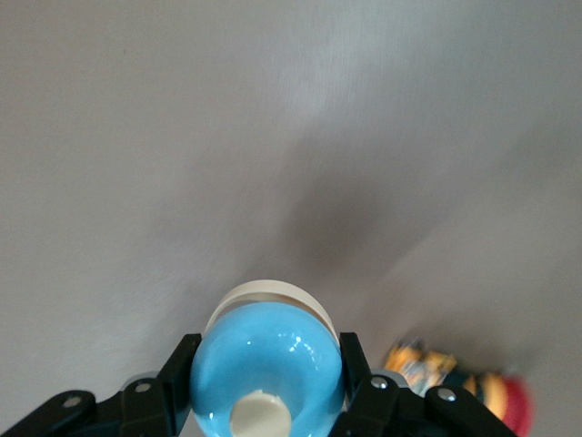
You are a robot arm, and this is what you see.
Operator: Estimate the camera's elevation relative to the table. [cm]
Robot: It's 20.1 cm up.
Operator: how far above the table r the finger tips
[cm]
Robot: The tips are 5.6 cm up.
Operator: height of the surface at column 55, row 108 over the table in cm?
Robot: Its height is 0.0 cm.
